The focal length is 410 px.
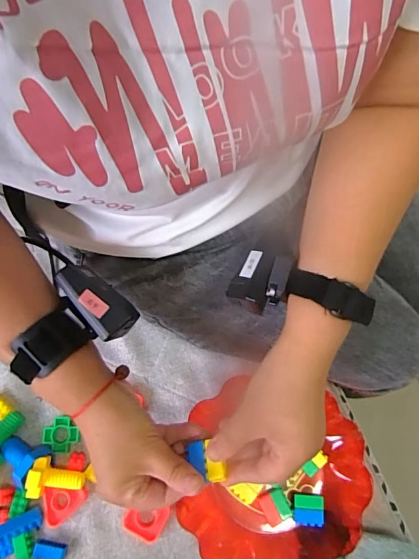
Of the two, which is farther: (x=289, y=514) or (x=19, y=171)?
(x=289, y=514)

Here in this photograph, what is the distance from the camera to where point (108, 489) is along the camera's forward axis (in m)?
0.33

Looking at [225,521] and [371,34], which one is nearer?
[371,34]

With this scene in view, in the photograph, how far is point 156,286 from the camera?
1.377ft

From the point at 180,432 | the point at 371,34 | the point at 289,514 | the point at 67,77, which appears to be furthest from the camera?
the point at 289,514

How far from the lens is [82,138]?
18.8cm

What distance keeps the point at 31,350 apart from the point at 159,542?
0.28m

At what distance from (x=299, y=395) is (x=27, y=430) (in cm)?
34.4

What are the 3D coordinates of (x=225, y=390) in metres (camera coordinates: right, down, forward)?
(0.019, 0.127, 0.469)

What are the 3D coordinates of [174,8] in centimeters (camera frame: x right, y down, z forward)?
(-1.4, -11.1, 17.4)

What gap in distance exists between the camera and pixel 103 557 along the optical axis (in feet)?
1.47

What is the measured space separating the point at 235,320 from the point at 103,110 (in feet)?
0.91

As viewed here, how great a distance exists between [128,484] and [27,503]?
21.3cm

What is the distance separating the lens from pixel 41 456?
0.46m

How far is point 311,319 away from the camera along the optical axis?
29.8 cm

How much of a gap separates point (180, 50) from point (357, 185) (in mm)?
166

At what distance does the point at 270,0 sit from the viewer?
178mm

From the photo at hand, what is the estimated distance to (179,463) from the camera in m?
0.33

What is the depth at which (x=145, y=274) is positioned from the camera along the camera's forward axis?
0.42 m

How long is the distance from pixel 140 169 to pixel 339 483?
434mm

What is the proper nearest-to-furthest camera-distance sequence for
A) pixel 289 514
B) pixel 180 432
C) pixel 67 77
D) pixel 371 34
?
1. pixel 67 77
2. pixel 371 34
3. pixel 180 432
4. pixel 289 514

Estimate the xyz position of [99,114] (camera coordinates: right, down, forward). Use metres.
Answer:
(-0.047, -0.071, 0.183)
